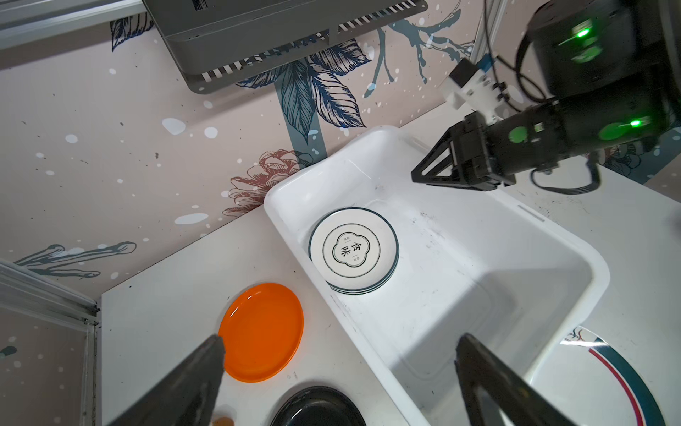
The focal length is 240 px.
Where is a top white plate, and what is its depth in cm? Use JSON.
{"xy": [353, 250], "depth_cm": 49.8}
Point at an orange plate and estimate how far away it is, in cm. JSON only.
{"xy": [261, 327], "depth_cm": 43.1}
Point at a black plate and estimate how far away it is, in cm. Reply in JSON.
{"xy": [317, 407], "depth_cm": 35.3}
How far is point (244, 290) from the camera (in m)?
0.48
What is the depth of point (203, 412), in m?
0.08
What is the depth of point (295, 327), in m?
0.42
